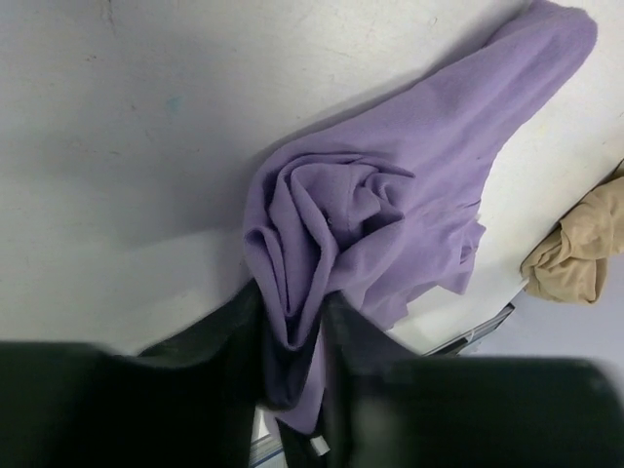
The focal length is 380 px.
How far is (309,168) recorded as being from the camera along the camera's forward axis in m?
0.147

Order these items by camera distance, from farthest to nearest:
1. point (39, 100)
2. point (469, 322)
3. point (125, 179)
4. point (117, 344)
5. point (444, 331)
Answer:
1. point (469, 322)
2. point (444, 331)
3. point (117, 344)
4. point (125, 179)
5. point (39, 100)

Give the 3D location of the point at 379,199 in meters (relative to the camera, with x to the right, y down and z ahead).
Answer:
(0.030, -0.016, 0.166)

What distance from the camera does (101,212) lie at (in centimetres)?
12.4

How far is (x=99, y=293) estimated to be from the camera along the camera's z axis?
5.80 inches

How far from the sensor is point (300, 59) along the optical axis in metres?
0.128

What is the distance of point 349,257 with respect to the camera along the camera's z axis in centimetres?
14.9

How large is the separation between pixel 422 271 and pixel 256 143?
13.9cm

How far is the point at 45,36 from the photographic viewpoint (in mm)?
87

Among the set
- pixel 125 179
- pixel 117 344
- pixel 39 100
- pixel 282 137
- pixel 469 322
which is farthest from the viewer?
pixel 469 322

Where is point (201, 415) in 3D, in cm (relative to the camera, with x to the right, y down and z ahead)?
(-2.2, 3.5, 7.5)

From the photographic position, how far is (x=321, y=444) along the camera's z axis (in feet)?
0.626

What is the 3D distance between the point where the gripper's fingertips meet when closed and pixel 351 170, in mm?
50

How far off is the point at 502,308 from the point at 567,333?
143mm

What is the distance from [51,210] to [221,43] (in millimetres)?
71

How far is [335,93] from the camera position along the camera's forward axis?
146 millimetres

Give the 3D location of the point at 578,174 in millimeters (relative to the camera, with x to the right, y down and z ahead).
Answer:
(292, -68, 412)

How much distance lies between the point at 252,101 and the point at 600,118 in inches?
13.62

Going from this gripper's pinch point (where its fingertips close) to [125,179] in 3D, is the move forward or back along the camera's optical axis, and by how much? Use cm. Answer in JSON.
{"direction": "back", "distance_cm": 2.8}

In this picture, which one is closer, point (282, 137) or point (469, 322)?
point (282, 137)

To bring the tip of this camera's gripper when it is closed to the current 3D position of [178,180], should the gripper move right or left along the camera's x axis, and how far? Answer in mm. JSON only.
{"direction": "left", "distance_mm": 40}

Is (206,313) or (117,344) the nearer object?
(206,313)

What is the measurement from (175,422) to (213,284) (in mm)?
125

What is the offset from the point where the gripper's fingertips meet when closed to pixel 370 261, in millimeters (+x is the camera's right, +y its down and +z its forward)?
(30, -7, 5)

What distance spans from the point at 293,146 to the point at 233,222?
0.138 feet

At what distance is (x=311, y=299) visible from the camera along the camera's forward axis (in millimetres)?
135

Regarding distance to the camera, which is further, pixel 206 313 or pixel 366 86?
pixel 366 86
